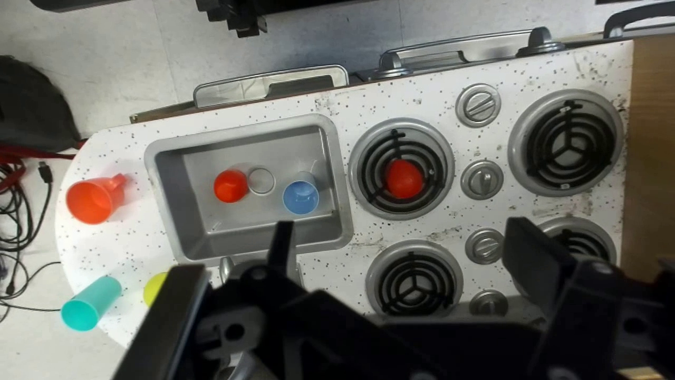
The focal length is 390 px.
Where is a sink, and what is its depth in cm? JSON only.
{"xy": [338, 174], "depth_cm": 49.4}
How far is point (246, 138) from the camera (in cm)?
48.1
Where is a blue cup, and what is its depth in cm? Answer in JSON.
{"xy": [301, 196], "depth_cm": 49.9}
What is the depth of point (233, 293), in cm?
11.2
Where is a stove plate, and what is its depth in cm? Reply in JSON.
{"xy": [363, 152], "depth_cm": 47.5}
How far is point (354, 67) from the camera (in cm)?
98.5
